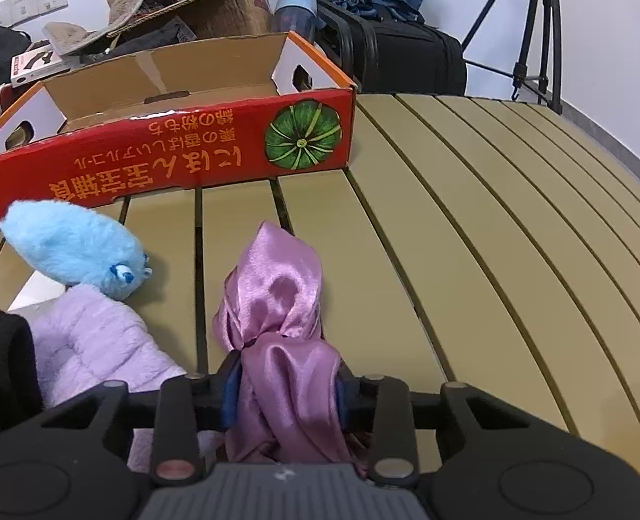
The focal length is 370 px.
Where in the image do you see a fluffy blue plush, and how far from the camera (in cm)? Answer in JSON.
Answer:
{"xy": [73, 245], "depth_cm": 14.3}

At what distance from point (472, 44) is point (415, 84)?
57.8cm

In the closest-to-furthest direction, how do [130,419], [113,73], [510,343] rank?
[130,419], [510,343], [113,73]

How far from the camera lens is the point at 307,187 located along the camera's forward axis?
10.97 inches

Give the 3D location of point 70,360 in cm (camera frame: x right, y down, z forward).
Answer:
(-9.9, 4.0, 12.2)

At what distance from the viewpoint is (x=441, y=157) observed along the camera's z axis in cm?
32.7

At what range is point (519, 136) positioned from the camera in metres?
0.386

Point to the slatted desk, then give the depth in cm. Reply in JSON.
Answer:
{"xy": [463, 259], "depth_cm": 23.2}

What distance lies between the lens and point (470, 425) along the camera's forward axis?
2.85 inches

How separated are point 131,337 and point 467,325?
16.9 cm

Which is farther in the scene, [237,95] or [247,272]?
[237,95]

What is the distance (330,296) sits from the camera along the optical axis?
207 mm

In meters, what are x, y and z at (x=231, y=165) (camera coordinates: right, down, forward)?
(-0.065, -0.071, 0.266)

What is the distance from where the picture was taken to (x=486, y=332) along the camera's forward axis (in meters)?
0.192

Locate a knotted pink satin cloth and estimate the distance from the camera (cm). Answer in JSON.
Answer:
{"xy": [276, 304], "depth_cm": 14.8}

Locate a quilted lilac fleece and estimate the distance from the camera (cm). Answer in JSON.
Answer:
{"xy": [98, 339], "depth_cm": 12.8}

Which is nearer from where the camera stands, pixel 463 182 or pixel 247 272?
pixel 247 272

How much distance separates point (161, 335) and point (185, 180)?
0.131 meters

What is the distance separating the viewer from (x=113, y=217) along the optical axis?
0.817 ft

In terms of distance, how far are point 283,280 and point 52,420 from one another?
0.103m

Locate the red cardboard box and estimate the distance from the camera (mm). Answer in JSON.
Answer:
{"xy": [169, 158], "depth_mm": 245}

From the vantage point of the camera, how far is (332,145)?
27.7 cm
